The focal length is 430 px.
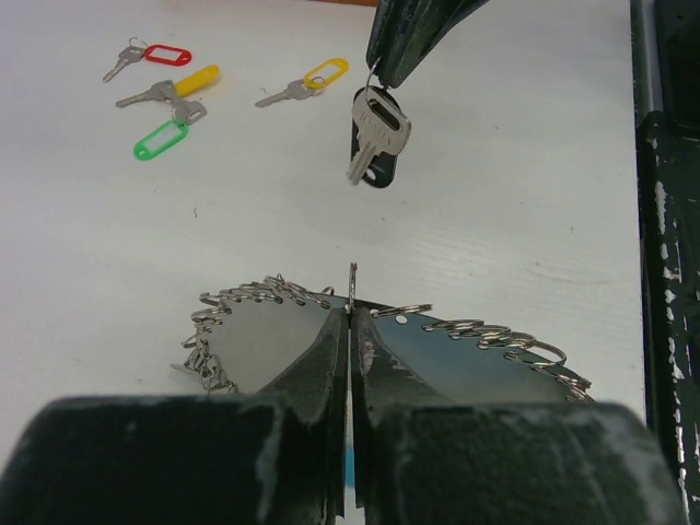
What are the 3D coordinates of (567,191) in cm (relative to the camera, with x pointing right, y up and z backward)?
(15.2, 5.1, -30.8)

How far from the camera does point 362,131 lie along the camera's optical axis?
156mm

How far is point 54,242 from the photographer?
30.2cm

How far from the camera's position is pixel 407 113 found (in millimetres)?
354

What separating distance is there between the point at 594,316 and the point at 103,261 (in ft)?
1.060

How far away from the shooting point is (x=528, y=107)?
353mm

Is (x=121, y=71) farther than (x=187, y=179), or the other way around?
(x=121, y=71)

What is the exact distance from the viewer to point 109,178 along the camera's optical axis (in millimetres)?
330

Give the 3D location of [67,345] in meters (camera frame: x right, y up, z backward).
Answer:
(-0.180, -0.052, -0.262)

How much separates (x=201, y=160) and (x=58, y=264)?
0.125 meters

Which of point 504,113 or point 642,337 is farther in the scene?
point 504,113

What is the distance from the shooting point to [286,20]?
16.93 inches

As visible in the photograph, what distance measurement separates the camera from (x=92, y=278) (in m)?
0.285

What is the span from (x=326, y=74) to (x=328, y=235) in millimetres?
173

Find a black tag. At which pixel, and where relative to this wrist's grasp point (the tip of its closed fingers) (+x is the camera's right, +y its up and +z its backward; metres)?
(382, 174), offset (0.013, 0.054, -0.022)

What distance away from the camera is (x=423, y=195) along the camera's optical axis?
310mm

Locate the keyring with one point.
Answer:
(469, 328)

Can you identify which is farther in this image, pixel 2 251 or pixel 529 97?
pixel 529 97

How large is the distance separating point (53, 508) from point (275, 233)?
274mm
